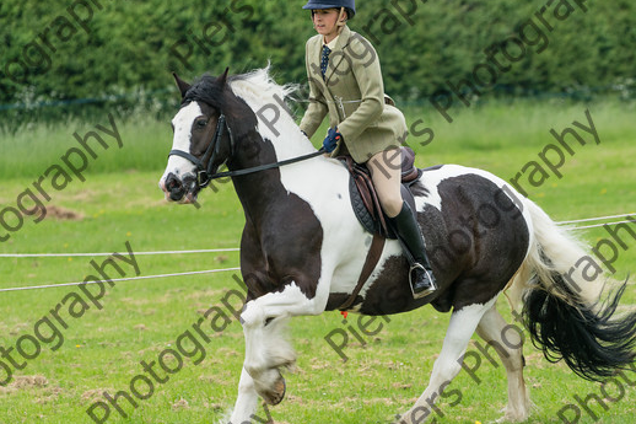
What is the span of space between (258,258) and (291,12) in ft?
58.4

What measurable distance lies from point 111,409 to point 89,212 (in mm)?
10993

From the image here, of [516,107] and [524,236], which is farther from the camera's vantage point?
[516,107]

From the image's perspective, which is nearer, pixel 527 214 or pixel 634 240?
pixel 527 214

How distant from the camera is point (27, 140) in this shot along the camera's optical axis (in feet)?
73.0

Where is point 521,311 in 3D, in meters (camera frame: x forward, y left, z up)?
(8.67, -1.52, -0.74)

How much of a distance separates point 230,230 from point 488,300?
33.2ft

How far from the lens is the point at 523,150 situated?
2418 cm

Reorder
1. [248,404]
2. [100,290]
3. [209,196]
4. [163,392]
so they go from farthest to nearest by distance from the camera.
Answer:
[209,196] → [100,290] → [163,392] → [248,404]

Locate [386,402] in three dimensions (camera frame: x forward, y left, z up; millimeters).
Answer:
(8768, -512, -1433)

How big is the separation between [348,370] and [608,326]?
2484mm

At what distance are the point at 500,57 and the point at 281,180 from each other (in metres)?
20.4

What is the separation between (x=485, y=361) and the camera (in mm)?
10194

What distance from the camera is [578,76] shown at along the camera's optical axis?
90.8ft

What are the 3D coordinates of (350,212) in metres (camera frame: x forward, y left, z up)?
(7.43, -0.21, 0.00)

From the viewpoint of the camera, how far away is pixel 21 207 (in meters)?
17.5

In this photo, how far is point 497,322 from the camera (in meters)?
8.51

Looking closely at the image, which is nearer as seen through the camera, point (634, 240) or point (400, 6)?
point (634, 240)

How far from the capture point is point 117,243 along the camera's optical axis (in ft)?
56.0

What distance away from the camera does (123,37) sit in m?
23.4

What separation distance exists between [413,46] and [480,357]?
16461 mm

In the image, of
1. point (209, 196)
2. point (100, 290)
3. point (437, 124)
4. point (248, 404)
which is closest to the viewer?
point (248, 404)

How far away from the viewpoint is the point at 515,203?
27.3ft
